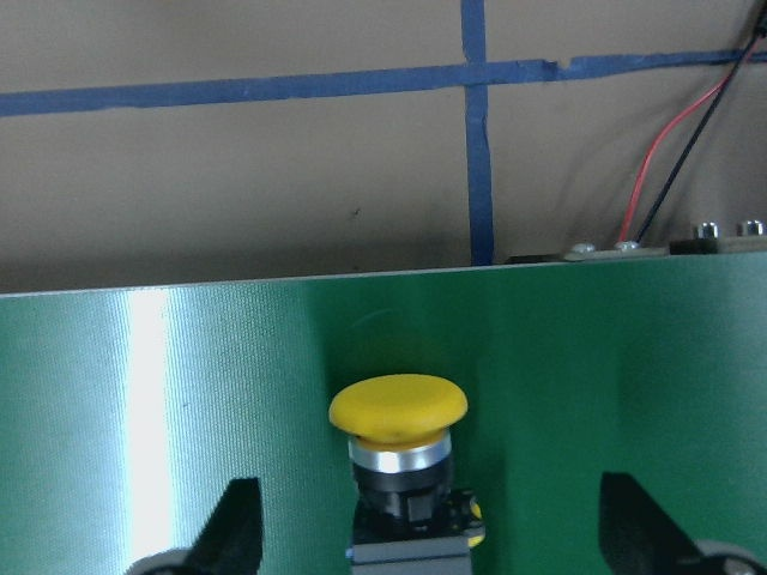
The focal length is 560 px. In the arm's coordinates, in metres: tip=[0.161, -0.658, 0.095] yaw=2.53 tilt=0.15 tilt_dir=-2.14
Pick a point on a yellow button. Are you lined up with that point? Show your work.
Yellow button: at (405, 407)
Going straight down, the gripper lands at: (426, 488)
Offset right in the picture ~ -0.005 m
Offset up in the picture ~ 0.023 m
Picture right, in the arm's axes = (cos(yaw), sin(yaw)) = (cos(2.53), sin(2.53)) = (-0.819, 0.574)
Picture up, in the arm's axes = (-sin(yaw), cos(yaw)) = (-0.574, -0.819)
Move = offset right * picture right + offset up * picture up = -0.005 * (-0.819, 0.574) + 0.023 * (-0.574, -0.819) = (-0.009, -0.022) m
New position = tip + move = (0.161, -0.658) + (-0.009, -0.022) = (0.152, -0.680) m
Distance to move = sqrt((-0.009)**2 + (-0.022)**2) = 0.024 m
Lined up (within 0.02 m)? 0.024 >= 0.02, so no
